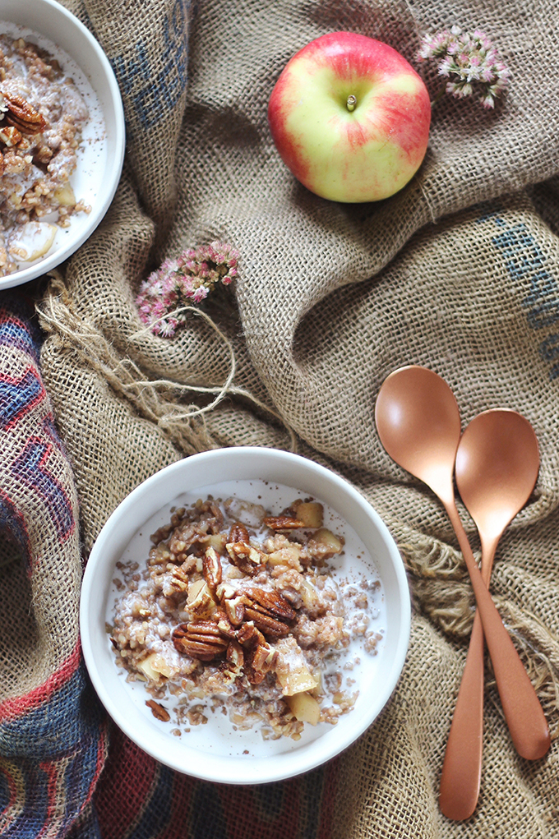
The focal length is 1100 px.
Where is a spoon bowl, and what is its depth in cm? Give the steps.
Pixel: (496, 469)
Edge pixels: (486, 543), (503, 408)
Span in pixels = √((503 − 486)² + (543 − 408)²) = 136 px
Physical span ≈ 6.4 cm
Depth = focal length × physical span / span in pixels = 1100 × 6.4 / 136 = 51.8 cm
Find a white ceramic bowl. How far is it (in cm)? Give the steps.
Pixel: (208, 738)
Edge pixels: (241, 446), (243, 781)
Span in pixels = √((243 − 241)² + (781 − 446)²) = 335 px
Physical span ≈ 14.0 cm
Depth = focal length × physical span / span in pixels = 1100 × 14.0 / 335 = 46.0 cm
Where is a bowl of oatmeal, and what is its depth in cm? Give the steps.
Pixel: (243, 615)
Edge pixels: (221, 781), (269, 449)
Span in pixels = √((269 − 221)² + (781 − 449)²) = 335 px
Physical span ≈ 14.0 cm
Depth = focal length × physical span / span in pixels = 1100 × 14.0 / 335 = 46.0 cm
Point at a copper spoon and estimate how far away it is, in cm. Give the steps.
Pixel: (492, 509)
Edge pixels: (455, 818), (503, 408)
Span in pixels = √((503 − 455)² + (818 − 408)²) = 413 px
Physical span ≈ 19.4 cm
Depth = focal length × physical span / span in pixels = 1100 × 19.4 / 413 = 51.7 cm
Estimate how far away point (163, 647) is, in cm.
45.2
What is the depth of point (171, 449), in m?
0.51
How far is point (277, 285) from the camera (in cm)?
50.2
